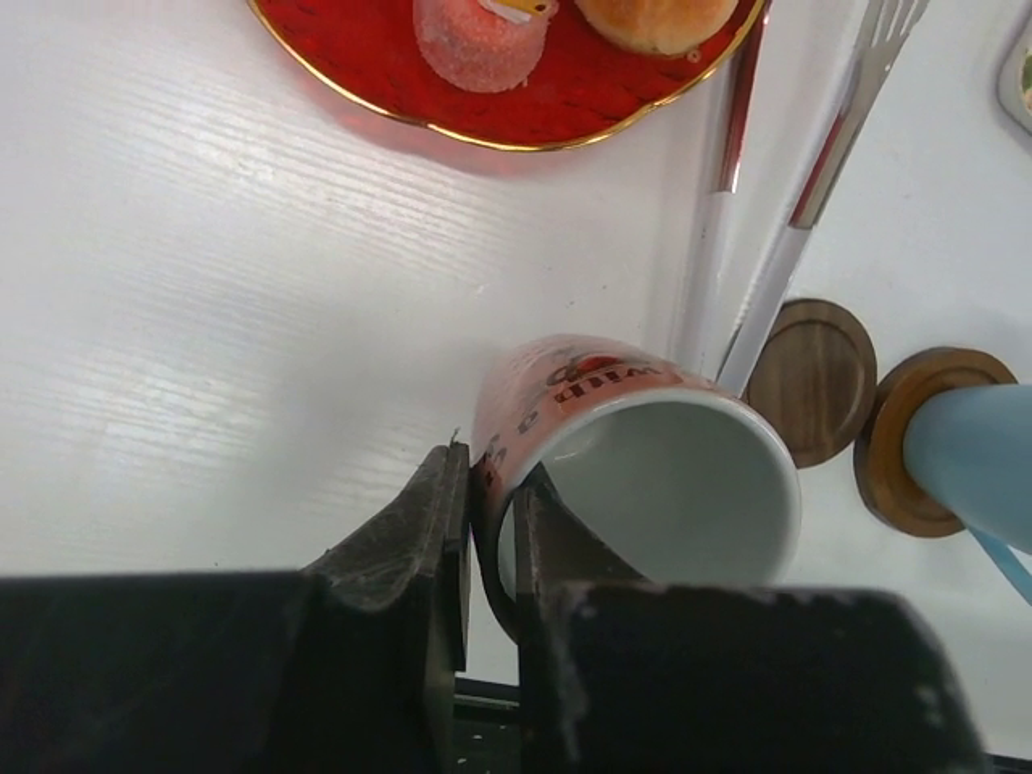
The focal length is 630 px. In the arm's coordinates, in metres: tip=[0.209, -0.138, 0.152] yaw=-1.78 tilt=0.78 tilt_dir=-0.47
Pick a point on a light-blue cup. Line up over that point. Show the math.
Light-blue cup: pixel (969, 436)
Spot straight below the gripper: (439, 382)
Error right in the picture ≈ 0.254 m
Error up in the picture ≈ -0.027 m
Picture right, in the arm's axes = (cos(yaw), sin(yaw)) = (cos(-1.78), sin(-1.78)) = (-0.208, -0.978)
Picture up, in the arm's axes = (-sin(yaw), cos(yaw)) = (0.978, -0.208)
Move = error right × picture right + error up × picture up = 0.254 × (-0.208, -0.978) + (-0.027) × (0.978, -0.208) = (-0.079, -0.243) m
Goal = tip + move = (0.209, -0.138) + (-0.079, -0.243) = (0.130, -0.381) m
Distance to move = √((-0.079)² + (-0.243)²) = 0.256 m
Lined up to begin with (within 0.02 m)? 0.256 ≥ 0.02, so no
